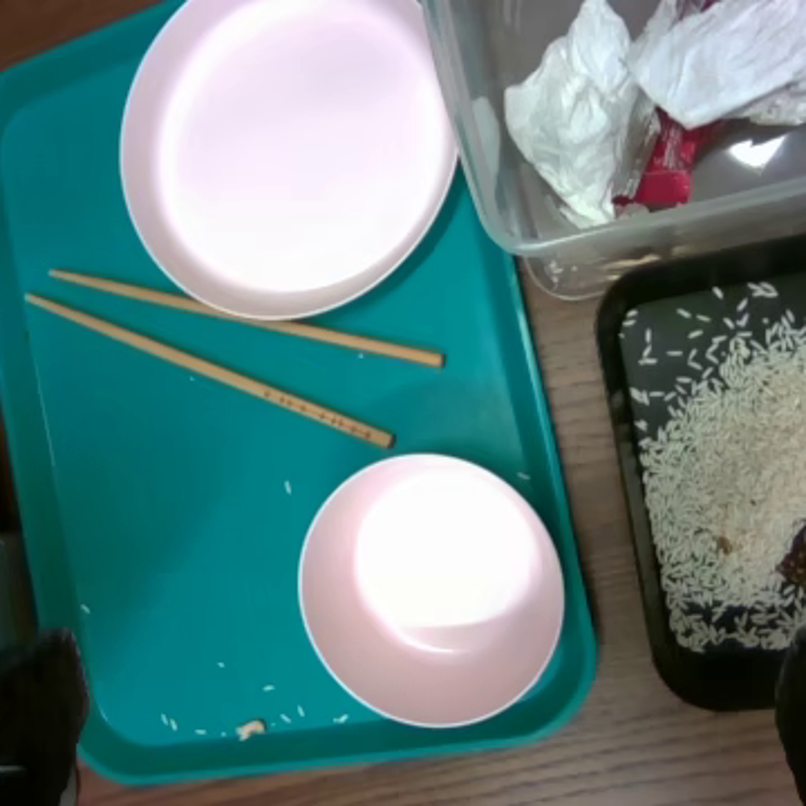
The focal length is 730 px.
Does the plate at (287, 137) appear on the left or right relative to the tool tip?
left
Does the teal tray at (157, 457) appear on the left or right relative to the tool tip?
left
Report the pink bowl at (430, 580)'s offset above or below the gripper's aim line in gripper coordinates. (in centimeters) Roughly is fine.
16 cm down
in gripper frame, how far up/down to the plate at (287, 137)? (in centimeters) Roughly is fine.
4 cm up
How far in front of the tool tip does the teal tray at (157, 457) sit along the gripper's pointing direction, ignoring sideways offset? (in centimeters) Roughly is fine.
28 cm
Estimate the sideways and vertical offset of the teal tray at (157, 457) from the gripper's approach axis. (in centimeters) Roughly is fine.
15 cm to the left, then 13 cm down
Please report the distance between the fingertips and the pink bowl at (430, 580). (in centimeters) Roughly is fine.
27 cm
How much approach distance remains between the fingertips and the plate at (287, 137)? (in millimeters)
331 mm
